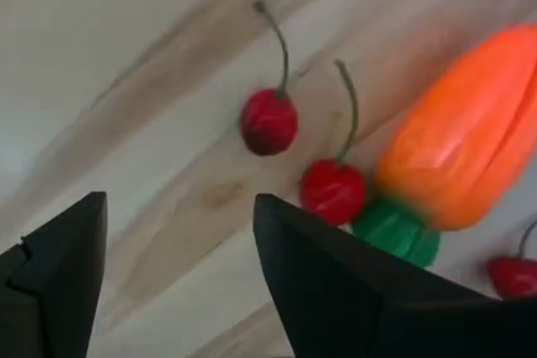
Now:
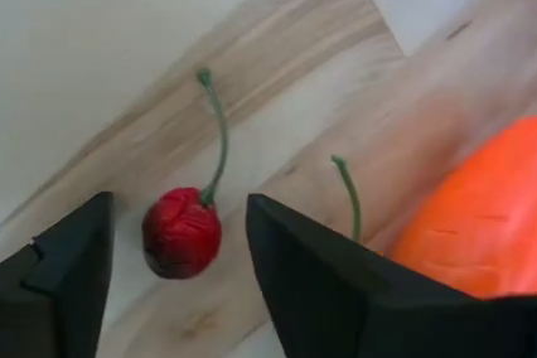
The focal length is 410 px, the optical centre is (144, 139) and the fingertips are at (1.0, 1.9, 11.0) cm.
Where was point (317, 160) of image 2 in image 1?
[325, 63]
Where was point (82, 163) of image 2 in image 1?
[142, 67]
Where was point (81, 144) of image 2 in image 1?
[142, 52]
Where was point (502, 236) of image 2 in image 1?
[467, 132]
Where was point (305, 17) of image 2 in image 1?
out of view
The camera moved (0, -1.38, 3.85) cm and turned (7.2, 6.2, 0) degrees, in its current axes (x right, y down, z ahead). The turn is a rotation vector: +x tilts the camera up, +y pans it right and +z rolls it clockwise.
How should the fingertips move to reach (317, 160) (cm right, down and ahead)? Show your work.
Match in image 1: (325, 63)
Lens distortion: small
Corrected for the turn = (325, 63) rotated by (-7.2, -6.2, 0) degrees = (272, 117)
Shift in x = 272 - 317 = -45 px
Pixels from centre = 272 - 144 = 128 px
Depth = (focal length * move right - pixels from centre * move ahead) / shift = (410 * 0 - 128 * 3.85) / (-45) = (0 - 492.8) / (-45) = -492.8 / (-45) = 11.0 cm
Right of the camera = (x - centre x) * depth / focal length = (317 - 144) * 11.0 / 410 = 4.6 cm
Down from the camera = (y - centre y) * depth / focal length = (160 - 139) * 11.0 / 410 = 0.6 cm
From the fingertips = (right, down, depth) - fingertips = (4.6, 0.6, 11.0) - (1.0, 1.9, 11.0) = (3.6, -1.3, 0.0) cm
Between the fingers? maybe
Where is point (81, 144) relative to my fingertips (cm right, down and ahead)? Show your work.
Match in image 1: (142, 52)
Lens distortion: small
Corrected for the turn = (142, 52) rotated by (-7.2, -6.2, 0) degrees = (98, 104)
Shift in y = 104 - 144 = -40 px
Pixels from centre = 104 - 139 = -35 px
Depth = (focal length * move down - pixels from centre * move ahead) / shift = (410 * (-1.38) - (-35) * 3.85) / (-40) = (-565.8 - (-134.75)) / (-40) = -431.05 / (-40) = 10.8 cm
Right of the camera = (x - centre x) * depth / focal length = (81 - 144) * 10.8 / 410 = -1.7 cm
Down from the camera = (y - centre y) * depth / focal length = (144 - 139) * 10.8 / 410 = 0.1 cm
From the fingertips = (right, down, depth) - fingertips = (-1.7, 0.1, 10.8) - (1.0, 1.9, 11.0) = (-2.7, -1.8, -0.2) cm
Between the fingers? maybe
